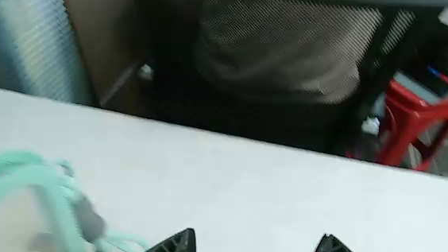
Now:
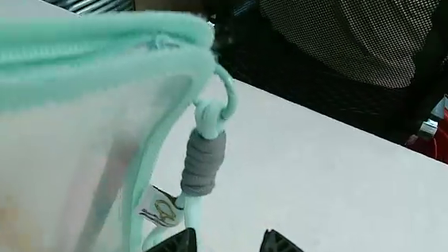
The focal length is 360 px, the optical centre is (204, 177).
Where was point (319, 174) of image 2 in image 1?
[265, 194]
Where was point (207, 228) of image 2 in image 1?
out of view
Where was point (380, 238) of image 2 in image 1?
hidden
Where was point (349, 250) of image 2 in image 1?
out of view
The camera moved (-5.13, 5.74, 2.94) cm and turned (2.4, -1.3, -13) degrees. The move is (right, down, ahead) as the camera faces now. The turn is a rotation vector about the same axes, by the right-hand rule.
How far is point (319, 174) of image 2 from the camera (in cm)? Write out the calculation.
Match in image 1: (265, 194)
Lens distortion: small
With the camera's turn undone = (265, 194) rotated by (-2.4, 1.3, 13) degrees = (266, 223)
Parallax in x = 266 - 319 = -53 px
Pixels from centre = 266 - 204 = 62 px
Depth = (focal length * move right - pixels from centre * move ahead) / parallax = (360 * (-5.13) - 62 * 2.94) / (-53) = (-1846.8 - 182.28) / (-53) = -2029.08 / (-53) = 38.3 cm
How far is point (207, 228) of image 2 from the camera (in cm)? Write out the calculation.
Match in image 1: out of view, so can't triangulate
Estimated depth ~ 31.7 cm
